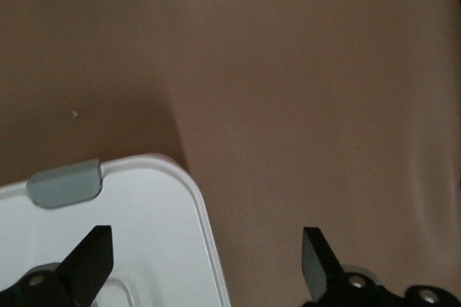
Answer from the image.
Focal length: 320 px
To grasp the grey clip seen at column 64, row 183, what opening width is needed? Reply in plain English. -> It's about 3.5 cm across.
What is the depth value of the grey clip seen at column 64, row 183? Reply in plain English. -> It's about 28.6 cm away.
How long is the grey clip seen at column 64, row 183, measured along its longest visible side? Reply in plain English. -> 6.6 cm end to end.
